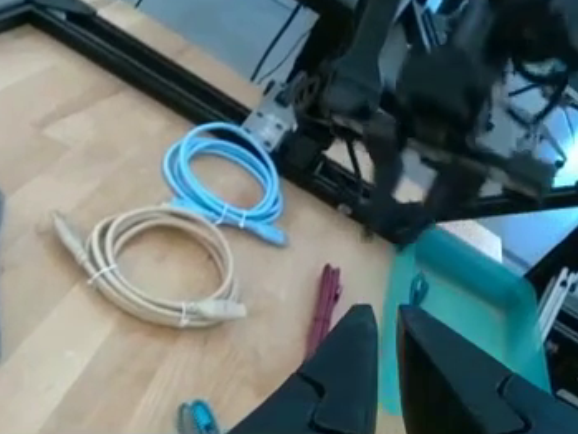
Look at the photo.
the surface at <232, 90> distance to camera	0.785 m
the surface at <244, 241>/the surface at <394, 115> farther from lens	The surface at <244, 241>
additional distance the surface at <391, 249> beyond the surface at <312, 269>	0.096 m
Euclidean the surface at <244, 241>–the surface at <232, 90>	0.290 m
